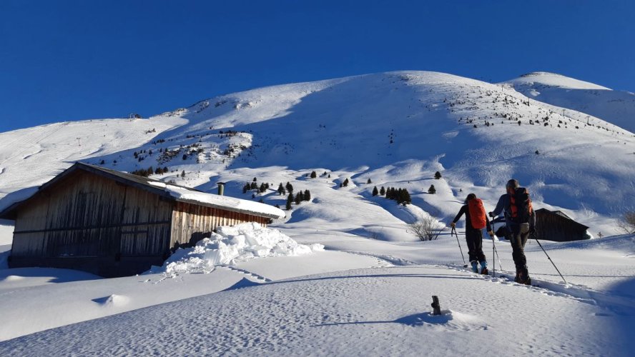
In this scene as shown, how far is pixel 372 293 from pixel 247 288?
7.33 feet

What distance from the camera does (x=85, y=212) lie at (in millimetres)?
15828

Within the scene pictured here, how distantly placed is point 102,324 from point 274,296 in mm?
1980

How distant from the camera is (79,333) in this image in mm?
4199

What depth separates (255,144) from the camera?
63.9 m

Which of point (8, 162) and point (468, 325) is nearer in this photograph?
point (468, 325)

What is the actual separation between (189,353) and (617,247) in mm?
15518

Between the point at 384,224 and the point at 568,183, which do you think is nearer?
the point at 384,224

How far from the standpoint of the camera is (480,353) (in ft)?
9.19

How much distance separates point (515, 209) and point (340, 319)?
15.5 ft

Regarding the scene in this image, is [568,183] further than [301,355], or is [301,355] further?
[568,183]

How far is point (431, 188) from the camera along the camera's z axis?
36.3 meters

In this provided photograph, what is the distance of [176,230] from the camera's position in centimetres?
1349

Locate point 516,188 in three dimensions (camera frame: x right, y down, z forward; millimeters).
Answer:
(3548, 172, 7207)

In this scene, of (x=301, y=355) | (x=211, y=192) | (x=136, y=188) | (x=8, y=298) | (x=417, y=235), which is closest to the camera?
(x=301, y=355)

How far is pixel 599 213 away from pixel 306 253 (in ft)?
95.9

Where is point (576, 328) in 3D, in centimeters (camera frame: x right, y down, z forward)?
(224, 130, 350)

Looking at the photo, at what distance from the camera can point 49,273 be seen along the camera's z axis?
46.9ft

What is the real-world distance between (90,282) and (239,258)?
3785 millimetres

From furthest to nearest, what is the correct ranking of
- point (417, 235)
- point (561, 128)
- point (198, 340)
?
1. point (561, 128)
2. point (417, 235)
3. point (198, 340)

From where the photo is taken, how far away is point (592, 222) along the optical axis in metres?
29.6

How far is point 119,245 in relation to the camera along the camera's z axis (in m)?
14.5

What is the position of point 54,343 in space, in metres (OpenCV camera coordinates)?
(-2.55, 1.60, 3.92)
